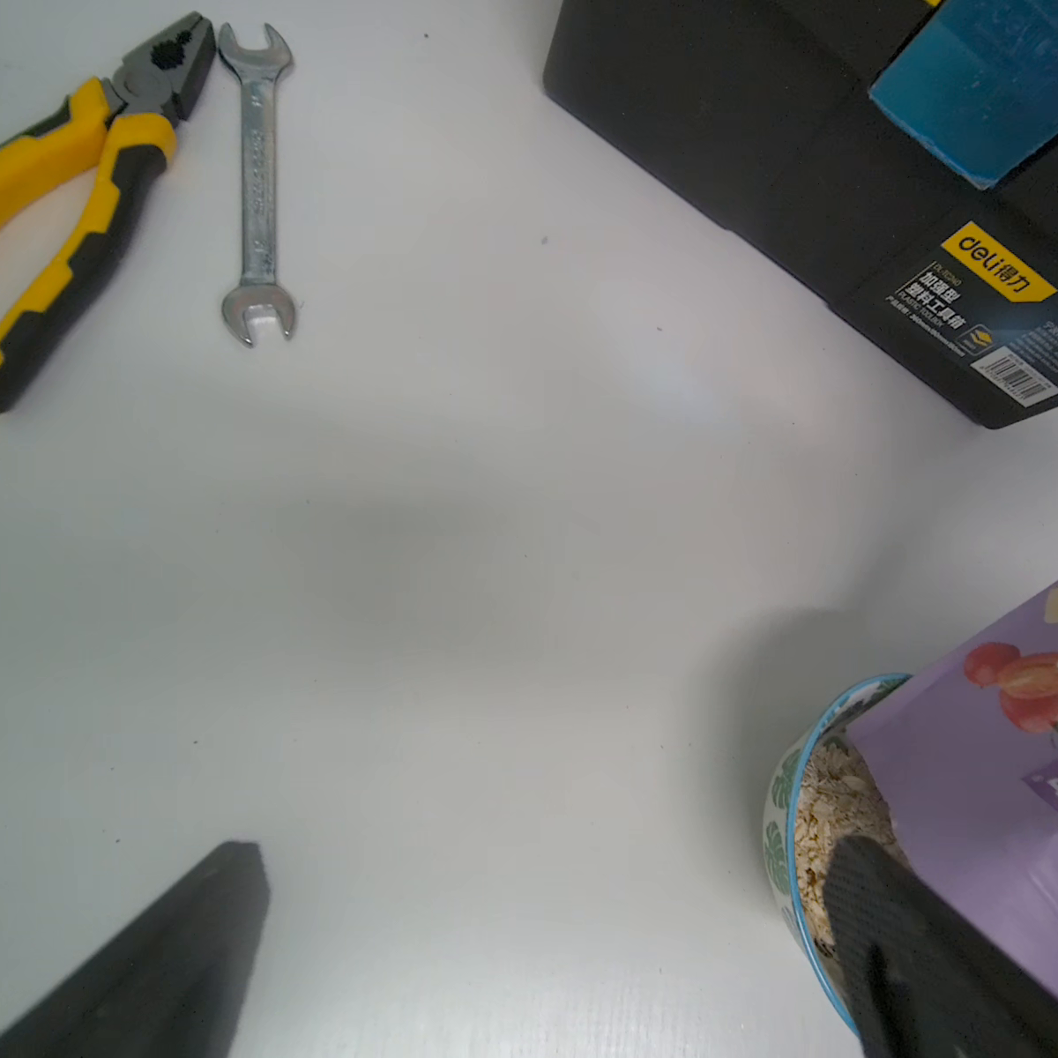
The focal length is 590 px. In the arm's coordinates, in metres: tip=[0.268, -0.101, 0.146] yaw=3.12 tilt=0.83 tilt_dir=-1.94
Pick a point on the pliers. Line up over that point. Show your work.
Pliers: pixel (112, 126)
Going straight down, the gripper lands at: (414, 782)
Error right in the picture ≈ -0.130 m
Error up in the picture ≈ 0.222 m
Picture right, in the arm's axes = (cos(yaw), sin(yaw)) = (cos(3.12), sin(3.12)) = (-1.000, 0.022)
Picture up, in the arm's axes = (-sin(yaw), cos(yaw)) = (-0.022, -1.000)
Move = error right × picture right + error up × picture up = -0.130 × (-1.000, 0.022) + 0.222 × (-0.022, -1.000) = (0.125, -0.225) m
Target = tip + move = (0.268, -0.101) + (0.125, -0.225) = (0.393, -0.326) m
Length of the move = √(0.125² + (-0.225)²) = 0.257 m
Lined up already (within 0.02 m)? 0.257 ≥ 0.02, so no
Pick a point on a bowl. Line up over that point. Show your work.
Bowl: pixel (858, 699)
Going straight down, the gripper lands at: (414, 782)
Error right in the picture ≈ 0.170 m
Error up in the picture ≈ 0.027 m
Picture right, in the arm's axes = (cos(yaw), sin(yaw)) = (cos(3.12), sin(3.12)) = (-1.000, 0.022)
Picture up, in the arm's axes = (-sin(yaw), cos(yaw)) = (-0.022, -1.000)
Move = error right × picture right + error up × picture up = 0.170 × (-1.000, 0.022) + 0.027 × (-0.022, -1.000) = (-0.171, -0.023) m
Target = tip + move = (0.268, -0.101) + (-0.171, -0.023) = (0.097, -0.124) m
Length of the move = √((-0.171)² + (-0.023)²) = 0.173 m
Lined up already (within 0.02 m)? 0.173 ≥ 0.02, so no
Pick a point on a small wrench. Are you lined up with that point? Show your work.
Small wrench: pixel (258, 295)
Going straight down, the gripper lands at: (414, 782)
Error right in the picture ≈ -0.073 m
Error up in the picture ≈ 0.171 m
Picture right, in the arm's axes = (cos(yaw), sin(yaw)) = (cos(3.12), sin(3.12)) = (-1.000, 0.022)
Picture up, in the arm's axes = (-sin(yaw), cos(yaw)) = (-0.022, -1.000)
Move = error right × picture right + error up × picture up = -0.073 × (-1.000, 0.022) + 0.171 × (-0.022, -1.000) = (0.069, -0.173) m
Target = tip + move = (0.268, -0.101) + (0.069, -0.173) = (0.337, -0.274) m
Length of the move = √(0.069² + (-0.173)²) = 0.186 m
Lined up (within 0.02 m)? 0.186 ≥ 0.02, so no
